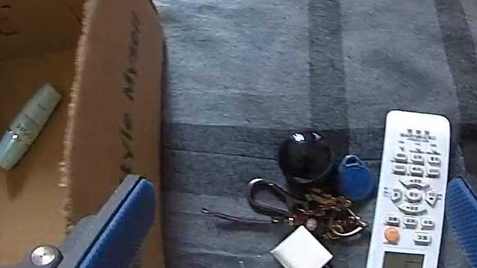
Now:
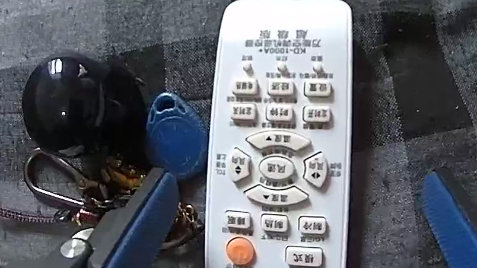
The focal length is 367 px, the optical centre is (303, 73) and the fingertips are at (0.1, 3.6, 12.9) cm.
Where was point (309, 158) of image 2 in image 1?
[428, 191]
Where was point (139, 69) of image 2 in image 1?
[333, 140]
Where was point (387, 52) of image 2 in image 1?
[461, 144]
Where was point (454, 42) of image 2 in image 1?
out of view
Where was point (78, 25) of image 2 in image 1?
[290, 108]
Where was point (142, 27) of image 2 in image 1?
[335, 117]
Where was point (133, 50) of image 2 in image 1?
[330, 129]
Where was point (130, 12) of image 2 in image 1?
[327, 107]
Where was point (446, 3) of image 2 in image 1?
out of view
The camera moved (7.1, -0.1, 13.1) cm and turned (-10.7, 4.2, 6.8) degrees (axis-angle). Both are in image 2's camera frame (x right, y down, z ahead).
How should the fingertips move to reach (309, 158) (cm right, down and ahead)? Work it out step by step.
Match in image 1: (428, 191)
Lens distortion: too large to triangulate
Estimated depth ≈ 11.2 cm
Right of the camera = (x − centre x) × depth ÷ focal length = (309 − 303) × 11.2 ÷ 367 = 0.2 cm
Down from the camera = (y − centre y) × depth ÷ focal length = (158 − 73) × 11.2 ÷ 367 = 2.6 cm
Offset = (right, down, depth) − fingertips = (0.2, 2.6, 11.2) − (0.1, 3.6, 12.9) = (0.1, -1.0, -1.7) cm
Between the fingers? maybe
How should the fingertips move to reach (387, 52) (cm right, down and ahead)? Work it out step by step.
Match in image 1: (461, 144)
Lens distortion: too large to triangulate
Estimated depth ≈ 13.6 cm
Right of the camera = (x − centre x) × depth ÷ focal length = (387 − 303) × 13.6 ÷ 367 = 3.1 cm
Down from the camera = (y − centre y) × depth ÷ focal length = (52 − 73) × 13.6 ÷ 367 = -0.8 cm
Offset = (right, down, depth) − fingertips = (3.1, -0.8, 13.6) − (0.1, 3.6, 12.9) = (3.0, -4.4, 0.7) cm
Between the fingers? no
